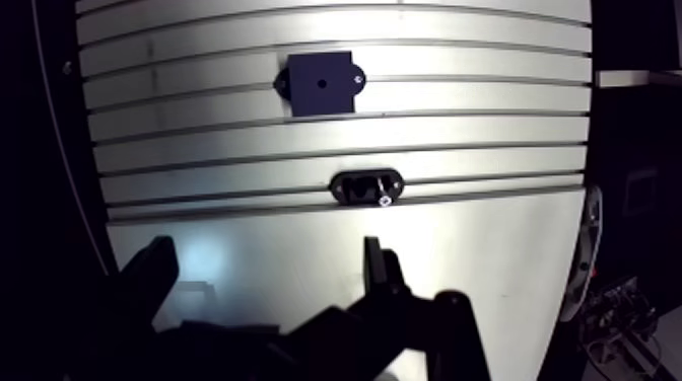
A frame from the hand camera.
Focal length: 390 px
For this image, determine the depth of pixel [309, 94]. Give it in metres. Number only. 0.438
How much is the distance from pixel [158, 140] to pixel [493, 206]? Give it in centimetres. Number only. 51.0
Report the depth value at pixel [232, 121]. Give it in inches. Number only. 20.1
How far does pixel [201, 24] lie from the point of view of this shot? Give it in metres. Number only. 0.461
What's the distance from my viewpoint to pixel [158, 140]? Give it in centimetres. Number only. 51.0
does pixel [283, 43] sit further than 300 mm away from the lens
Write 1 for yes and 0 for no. 1
